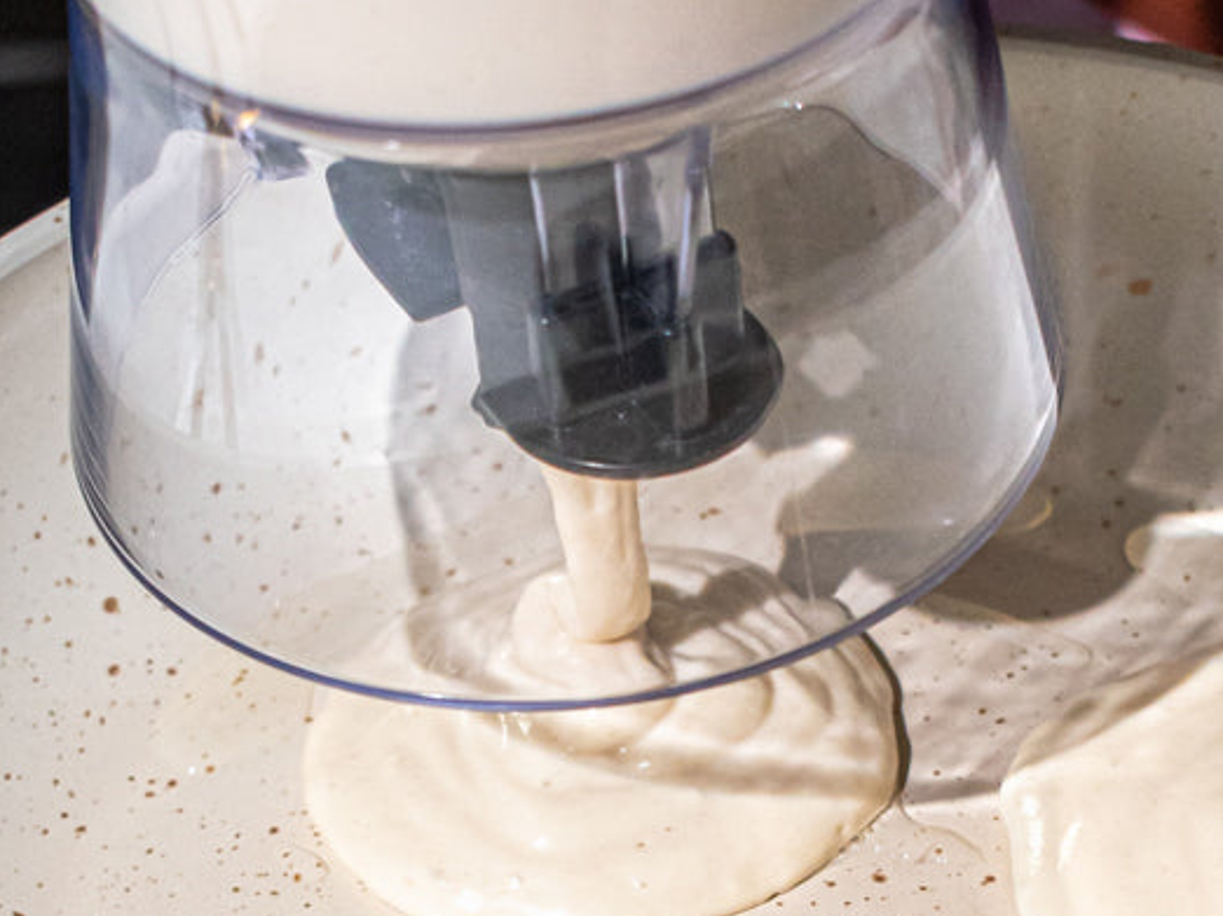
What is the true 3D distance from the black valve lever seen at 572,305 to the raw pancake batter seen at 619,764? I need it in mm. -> 97 mm.
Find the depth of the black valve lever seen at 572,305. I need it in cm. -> 29.9 cm.
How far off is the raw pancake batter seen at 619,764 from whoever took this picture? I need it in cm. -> 37.8 cm.
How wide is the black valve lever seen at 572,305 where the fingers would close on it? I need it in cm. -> 3.2 cm.
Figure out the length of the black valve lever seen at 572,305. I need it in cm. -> 5.3 cm.
